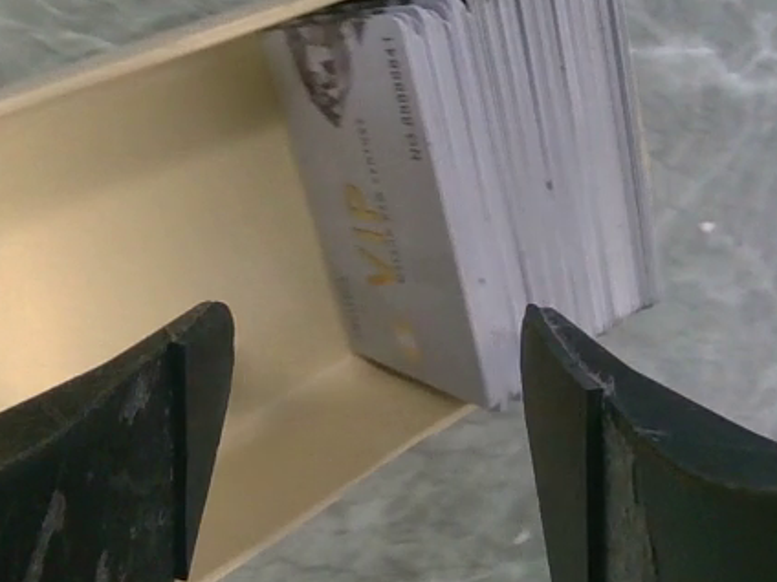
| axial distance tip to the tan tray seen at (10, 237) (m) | 0.02 |
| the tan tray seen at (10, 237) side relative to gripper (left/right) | left |
